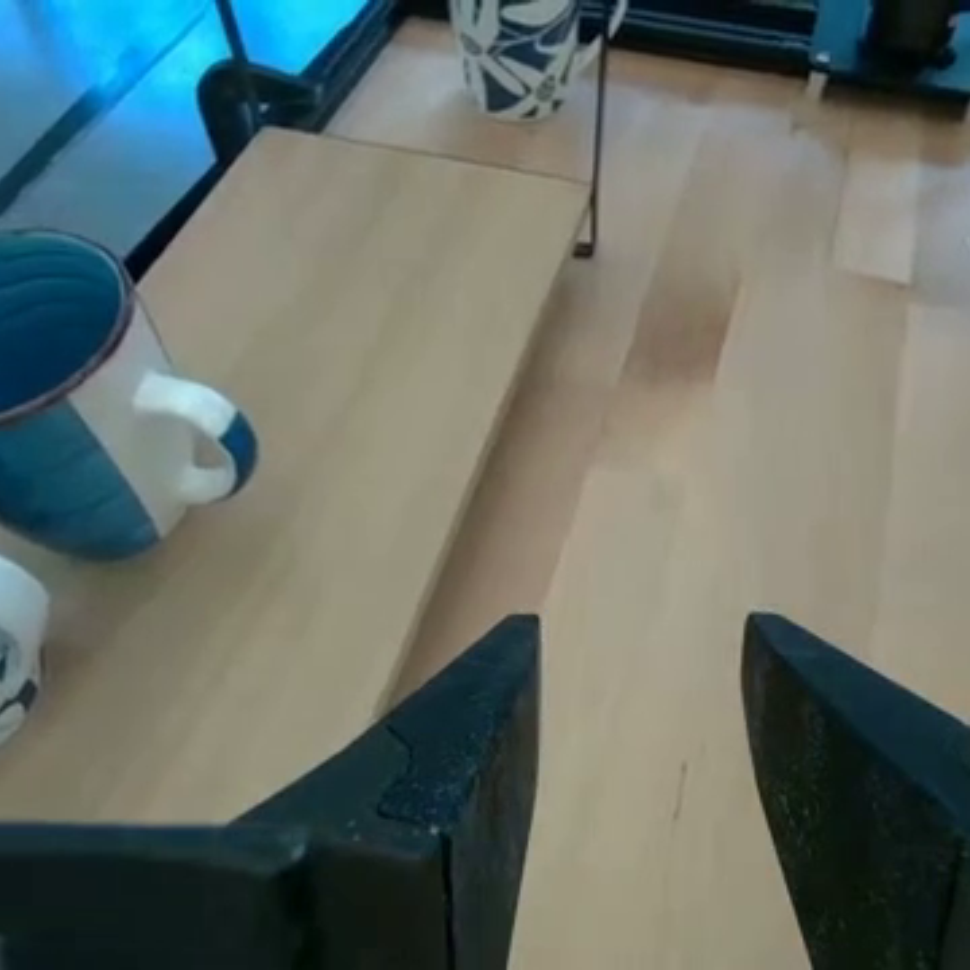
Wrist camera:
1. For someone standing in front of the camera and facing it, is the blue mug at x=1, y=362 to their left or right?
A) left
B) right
B
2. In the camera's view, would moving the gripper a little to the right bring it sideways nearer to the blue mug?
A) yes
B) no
B
